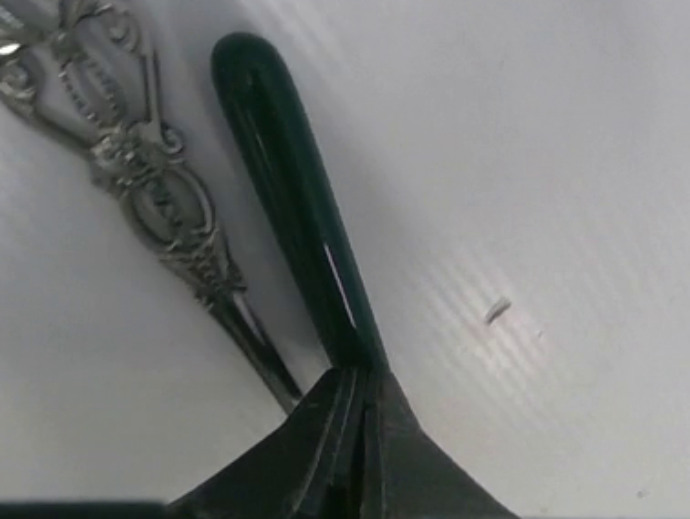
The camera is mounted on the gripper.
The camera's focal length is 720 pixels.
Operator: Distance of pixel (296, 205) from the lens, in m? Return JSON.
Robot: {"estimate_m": 0.130}
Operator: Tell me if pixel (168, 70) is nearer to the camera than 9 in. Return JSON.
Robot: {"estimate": true}
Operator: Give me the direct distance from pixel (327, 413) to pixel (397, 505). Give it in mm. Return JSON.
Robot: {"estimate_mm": 36}
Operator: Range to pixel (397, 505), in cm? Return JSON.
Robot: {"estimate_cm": 7.6}
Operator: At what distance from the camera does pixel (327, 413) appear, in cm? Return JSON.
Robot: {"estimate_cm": 11.1}
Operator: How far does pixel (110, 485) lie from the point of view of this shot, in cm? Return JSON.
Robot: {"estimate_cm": 15.5}
